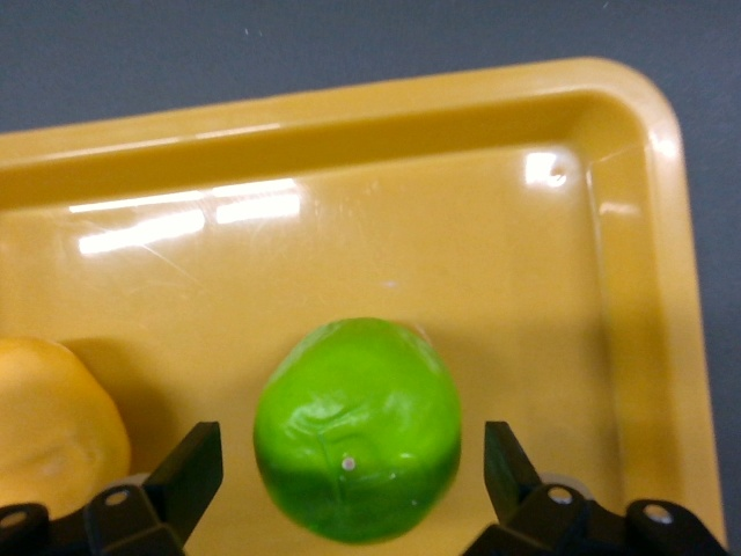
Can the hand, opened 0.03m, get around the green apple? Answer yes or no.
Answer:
No.
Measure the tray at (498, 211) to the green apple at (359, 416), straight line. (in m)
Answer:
0.116
